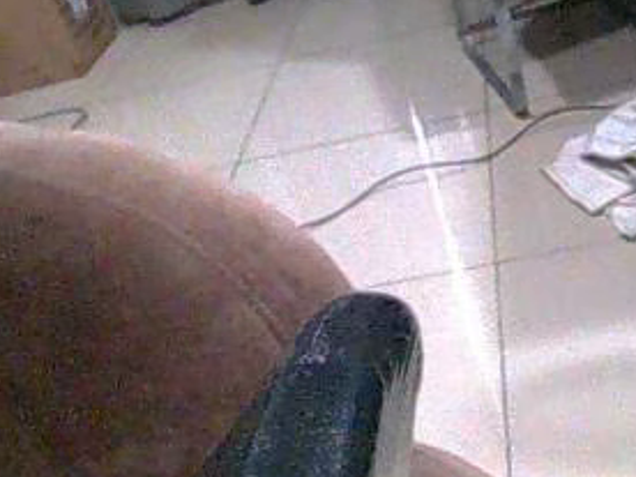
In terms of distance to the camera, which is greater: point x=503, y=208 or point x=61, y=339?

Point x=503, y=208 is the farther one.

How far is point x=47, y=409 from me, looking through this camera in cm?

Roughly 61.4 cm from the viewpoint.

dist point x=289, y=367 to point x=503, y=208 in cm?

roughly 146.4 cm

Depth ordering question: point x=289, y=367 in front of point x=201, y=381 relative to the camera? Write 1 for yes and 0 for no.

1

